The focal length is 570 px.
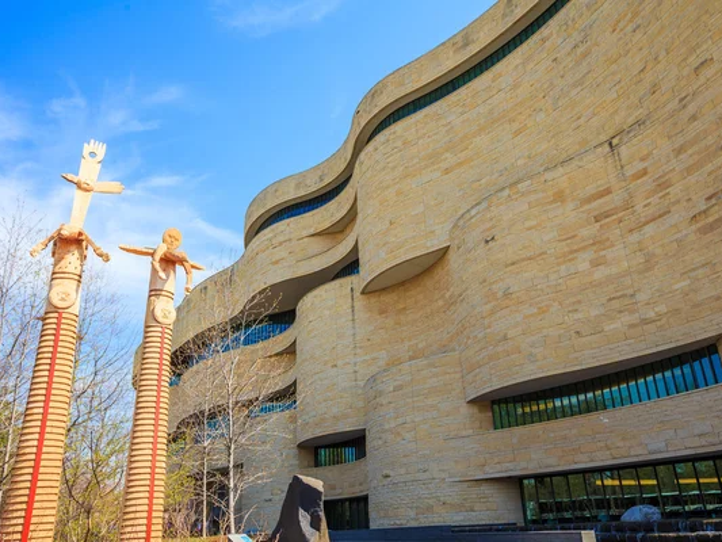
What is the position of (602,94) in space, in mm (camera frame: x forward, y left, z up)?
(19582, -8330, 6108)

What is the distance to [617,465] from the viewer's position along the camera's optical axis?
16895 mm

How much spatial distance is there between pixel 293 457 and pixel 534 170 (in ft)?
67.2

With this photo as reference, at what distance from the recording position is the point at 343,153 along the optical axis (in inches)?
1368

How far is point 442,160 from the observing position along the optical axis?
1013 inches

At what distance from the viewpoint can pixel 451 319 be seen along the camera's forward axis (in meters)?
23.5

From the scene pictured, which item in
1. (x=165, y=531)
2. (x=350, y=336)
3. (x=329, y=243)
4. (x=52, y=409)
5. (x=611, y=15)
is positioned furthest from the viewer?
(x=329, y=243)

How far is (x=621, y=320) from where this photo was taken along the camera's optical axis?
1626 centimetres

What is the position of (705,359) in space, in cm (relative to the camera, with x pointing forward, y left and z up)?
(1538, -937, -242)

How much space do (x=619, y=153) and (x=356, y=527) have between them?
2295 cm

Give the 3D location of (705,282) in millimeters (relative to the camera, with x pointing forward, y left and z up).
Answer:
(14615, -8907, -297)

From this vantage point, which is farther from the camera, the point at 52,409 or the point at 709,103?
the point at 709,103

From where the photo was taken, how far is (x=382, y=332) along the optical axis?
28.0 metres

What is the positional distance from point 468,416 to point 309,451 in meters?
14.4

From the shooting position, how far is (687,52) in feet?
52.6

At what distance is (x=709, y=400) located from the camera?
14.5 m

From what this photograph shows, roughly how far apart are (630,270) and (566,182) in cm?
378

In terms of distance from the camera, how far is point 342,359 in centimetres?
2887

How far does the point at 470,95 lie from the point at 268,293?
18.7 m

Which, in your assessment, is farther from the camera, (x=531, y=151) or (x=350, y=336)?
(x=350, y=336)

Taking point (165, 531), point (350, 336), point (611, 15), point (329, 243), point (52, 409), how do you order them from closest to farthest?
point (52, 409)
point (165, 531)
point (611, 15)
point (350, 336)
point (329, 243)

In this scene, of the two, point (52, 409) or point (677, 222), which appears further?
point (677, 222)

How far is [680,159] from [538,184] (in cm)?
469
